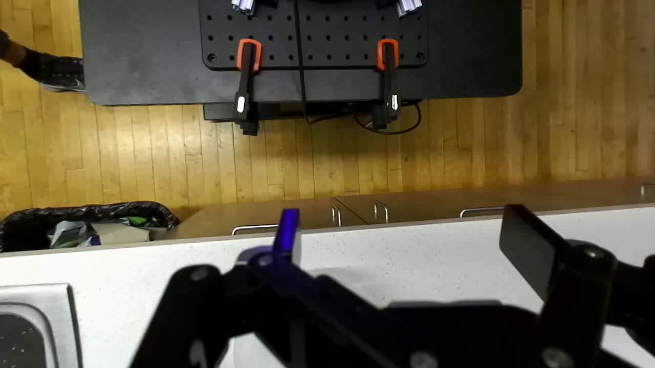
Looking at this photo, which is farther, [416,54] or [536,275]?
[416,54]

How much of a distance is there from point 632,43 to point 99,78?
1.89 metres

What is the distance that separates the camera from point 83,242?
0.86m

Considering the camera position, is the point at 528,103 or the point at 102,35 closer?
the point at 102,35

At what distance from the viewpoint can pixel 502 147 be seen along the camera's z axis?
1499 mm

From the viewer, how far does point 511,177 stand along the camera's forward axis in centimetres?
151.3

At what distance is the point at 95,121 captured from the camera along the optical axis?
51.05 inches

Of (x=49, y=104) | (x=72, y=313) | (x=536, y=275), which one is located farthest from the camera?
(x=49, y=104)

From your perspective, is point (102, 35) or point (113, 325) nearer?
point (102, 35)

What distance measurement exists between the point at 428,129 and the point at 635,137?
888 mm

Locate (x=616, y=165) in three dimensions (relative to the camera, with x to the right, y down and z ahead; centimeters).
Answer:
(118.7, -7.9, 155.9)

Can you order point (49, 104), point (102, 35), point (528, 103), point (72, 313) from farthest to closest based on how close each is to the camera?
1. point (528, 103)
2. point (49, 104)
3. point (72, 313)
4. point (102, 35)

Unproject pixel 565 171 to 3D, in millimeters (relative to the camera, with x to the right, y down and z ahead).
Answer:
(959, -51, 1532)

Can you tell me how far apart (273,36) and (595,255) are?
0.46 meters

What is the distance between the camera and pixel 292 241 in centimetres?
13.1

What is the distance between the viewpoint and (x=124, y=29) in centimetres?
48.0

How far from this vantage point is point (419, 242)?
60.0 centimetres

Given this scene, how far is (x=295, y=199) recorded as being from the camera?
1415 millimetres

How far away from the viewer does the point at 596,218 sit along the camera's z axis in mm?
642

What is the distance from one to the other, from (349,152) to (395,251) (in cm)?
87.2

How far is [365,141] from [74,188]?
3.436ft

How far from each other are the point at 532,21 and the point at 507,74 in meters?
1.18

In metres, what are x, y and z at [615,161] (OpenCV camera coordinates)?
(1.184, -0.096, 1.557)
